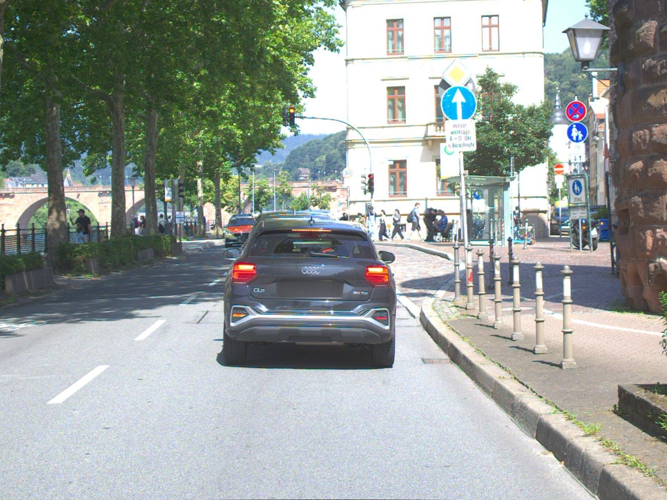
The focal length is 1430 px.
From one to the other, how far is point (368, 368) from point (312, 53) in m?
46.8

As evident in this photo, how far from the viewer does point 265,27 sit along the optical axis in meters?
45.7

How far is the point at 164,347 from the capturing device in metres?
16.7

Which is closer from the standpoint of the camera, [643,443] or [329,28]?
[643,443]

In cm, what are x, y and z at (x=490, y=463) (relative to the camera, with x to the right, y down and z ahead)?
(100, 135, 913)

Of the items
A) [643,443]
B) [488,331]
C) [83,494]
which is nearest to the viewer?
[83,494]

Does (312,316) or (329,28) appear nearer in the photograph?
(312,316)

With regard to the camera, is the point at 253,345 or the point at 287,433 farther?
the point at 253,345

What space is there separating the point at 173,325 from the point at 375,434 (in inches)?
393

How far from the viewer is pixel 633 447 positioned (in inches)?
336

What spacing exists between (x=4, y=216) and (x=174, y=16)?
17.7 metres

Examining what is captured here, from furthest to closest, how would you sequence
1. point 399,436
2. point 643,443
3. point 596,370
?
point 596,370 → point 399,436 → point 643,443

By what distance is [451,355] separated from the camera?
1625 centimetres

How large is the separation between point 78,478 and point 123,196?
144 ft

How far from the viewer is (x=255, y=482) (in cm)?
839

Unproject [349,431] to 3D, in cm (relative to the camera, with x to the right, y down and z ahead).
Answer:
(12, 131, 1040)

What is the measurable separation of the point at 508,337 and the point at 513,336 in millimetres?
79

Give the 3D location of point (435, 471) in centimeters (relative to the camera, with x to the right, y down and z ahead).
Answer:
(63, 135, 879)

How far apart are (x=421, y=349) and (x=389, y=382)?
3.61 meters

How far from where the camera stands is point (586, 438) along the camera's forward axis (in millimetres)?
8981

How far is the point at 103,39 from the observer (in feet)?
136

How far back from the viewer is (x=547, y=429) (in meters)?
10.0

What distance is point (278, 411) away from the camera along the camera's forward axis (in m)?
11.3
